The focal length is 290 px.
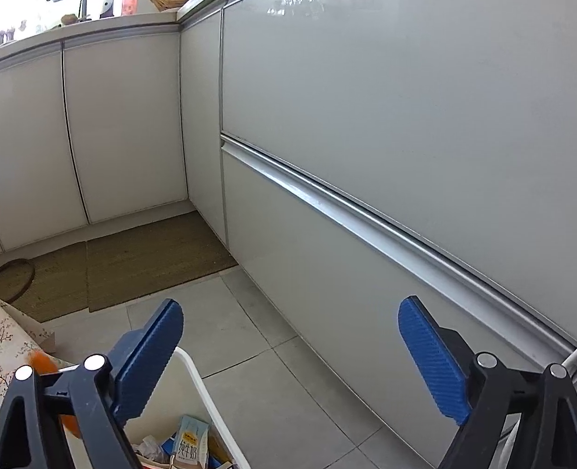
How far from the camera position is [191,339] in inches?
24.69

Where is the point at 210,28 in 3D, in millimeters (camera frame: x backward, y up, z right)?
(-534, 482, -187)

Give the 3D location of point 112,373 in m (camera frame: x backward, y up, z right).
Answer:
(-0.065, -0.041, -0.051)

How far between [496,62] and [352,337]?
38.9 cm

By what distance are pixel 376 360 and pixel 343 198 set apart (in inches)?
9.05

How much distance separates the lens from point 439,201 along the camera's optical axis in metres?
0.236

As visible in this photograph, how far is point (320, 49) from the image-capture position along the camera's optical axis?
29.5cm

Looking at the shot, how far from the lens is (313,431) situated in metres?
0.454

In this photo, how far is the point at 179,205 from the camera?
1.067 meters

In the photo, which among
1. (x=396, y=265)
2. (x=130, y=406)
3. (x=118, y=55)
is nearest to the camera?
(x=130, y=406)

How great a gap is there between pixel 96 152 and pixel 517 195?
40.68 inches

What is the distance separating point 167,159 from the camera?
0.933 meters

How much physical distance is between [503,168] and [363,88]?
6.49 inches

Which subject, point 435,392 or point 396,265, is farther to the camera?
point 396,265

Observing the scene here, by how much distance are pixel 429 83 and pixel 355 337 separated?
0.342m

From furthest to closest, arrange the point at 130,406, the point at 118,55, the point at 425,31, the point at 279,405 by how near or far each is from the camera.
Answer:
1. the point at 118,55
2. the point at 279,405
3. the point at 425,31
4. the point at 130,406

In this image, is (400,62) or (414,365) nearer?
(400,62)

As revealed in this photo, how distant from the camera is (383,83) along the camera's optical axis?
24.5 centimetres

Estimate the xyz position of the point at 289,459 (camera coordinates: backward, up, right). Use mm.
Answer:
(-403, -408, 1)

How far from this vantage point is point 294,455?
0.412 meters

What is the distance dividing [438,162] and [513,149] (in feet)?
0.242

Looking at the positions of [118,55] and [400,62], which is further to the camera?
[118,55]

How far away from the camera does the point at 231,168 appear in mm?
616
